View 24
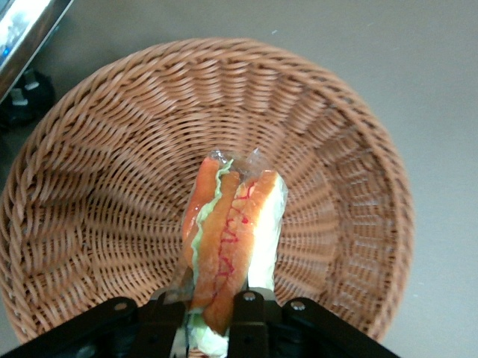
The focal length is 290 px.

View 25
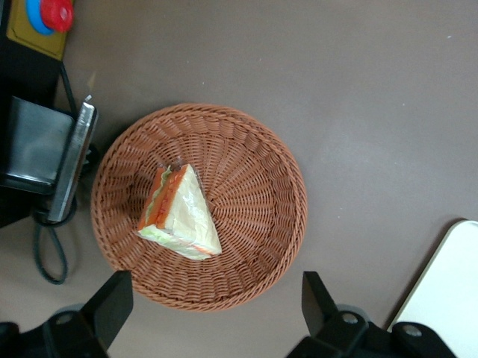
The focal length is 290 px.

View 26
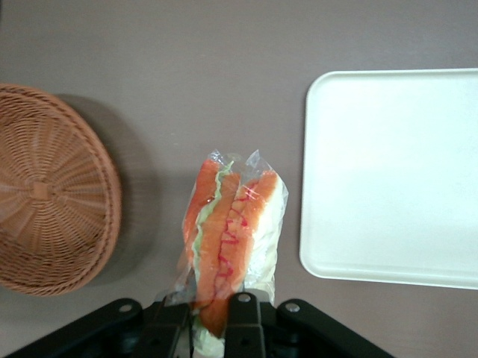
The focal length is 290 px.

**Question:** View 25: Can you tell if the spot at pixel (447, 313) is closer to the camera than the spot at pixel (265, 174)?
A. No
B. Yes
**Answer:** A

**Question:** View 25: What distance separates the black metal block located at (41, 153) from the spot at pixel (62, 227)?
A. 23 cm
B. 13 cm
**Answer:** B

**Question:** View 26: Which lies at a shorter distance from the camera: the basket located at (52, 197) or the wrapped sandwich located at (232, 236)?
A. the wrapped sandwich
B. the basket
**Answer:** A

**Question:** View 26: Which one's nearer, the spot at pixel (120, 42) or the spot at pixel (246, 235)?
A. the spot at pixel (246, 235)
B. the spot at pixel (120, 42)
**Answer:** A

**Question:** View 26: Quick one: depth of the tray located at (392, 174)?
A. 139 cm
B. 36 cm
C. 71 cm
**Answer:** B

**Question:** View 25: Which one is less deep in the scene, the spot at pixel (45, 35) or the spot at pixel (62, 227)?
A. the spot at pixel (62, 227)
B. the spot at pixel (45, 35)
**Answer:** B

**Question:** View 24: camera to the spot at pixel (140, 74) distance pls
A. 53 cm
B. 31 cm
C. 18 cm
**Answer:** C

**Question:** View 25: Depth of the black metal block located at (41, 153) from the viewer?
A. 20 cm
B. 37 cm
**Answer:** B

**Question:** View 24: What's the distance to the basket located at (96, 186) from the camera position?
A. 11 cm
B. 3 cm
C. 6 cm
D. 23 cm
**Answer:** D

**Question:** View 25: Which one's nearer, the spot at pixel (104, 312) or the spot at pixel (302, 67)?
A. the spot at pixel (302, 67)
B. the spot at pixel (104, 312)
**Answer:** B

